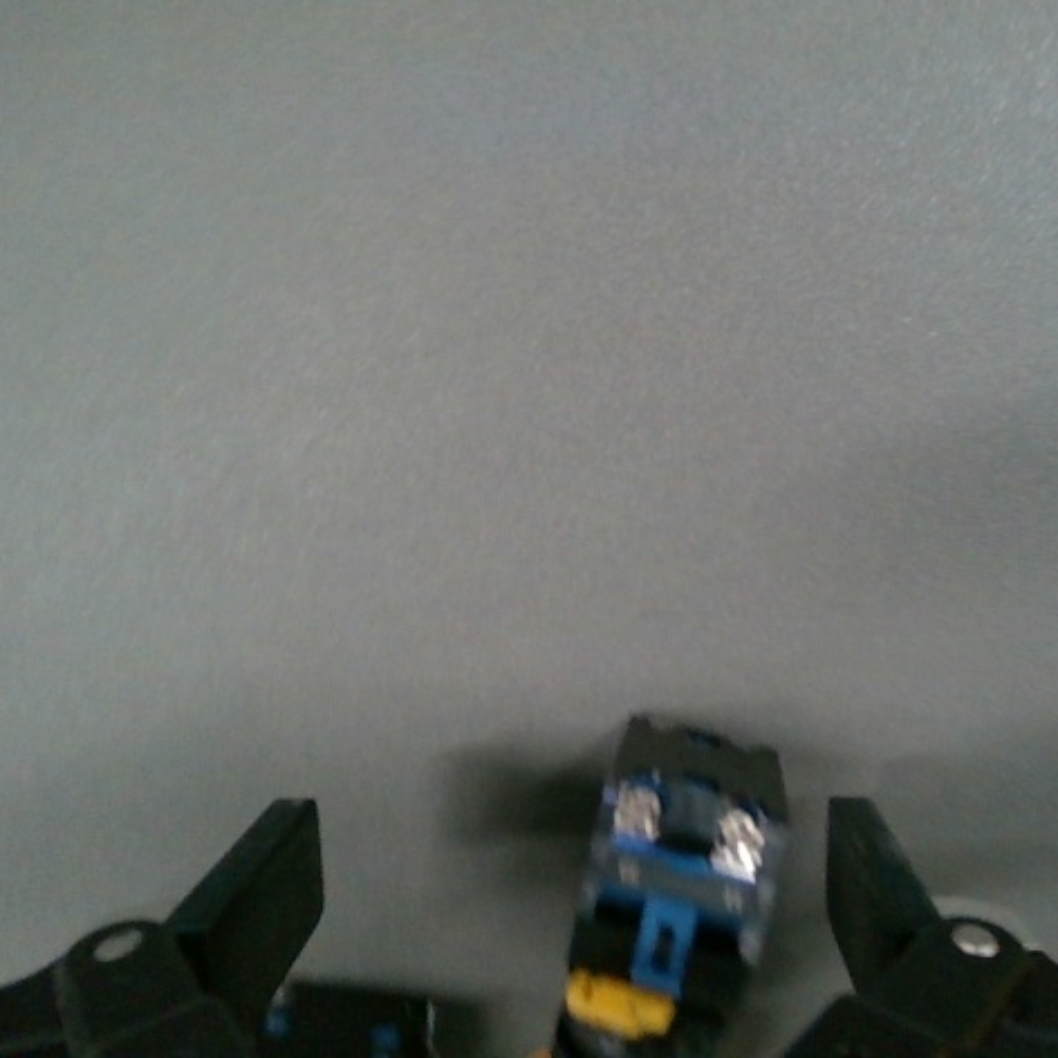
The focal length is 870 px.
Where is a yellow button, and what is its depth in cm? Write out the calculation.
Location: (622, 1007)
Endpoints: (567, 991), (669, 1025)
Size in pixels = √((669 − 567)² + (1025 − 991)²) = 108 px
Physical size ≈ 1.7 cm
Distance from the camera = focal length × physical size ÷ size in pixels = 870 × 1.7 ÷ 108 = 13.7 cm
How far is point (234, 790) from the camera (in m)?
0.180
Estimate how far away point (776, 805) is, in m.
0.146
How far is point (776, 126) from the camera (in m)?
0.158
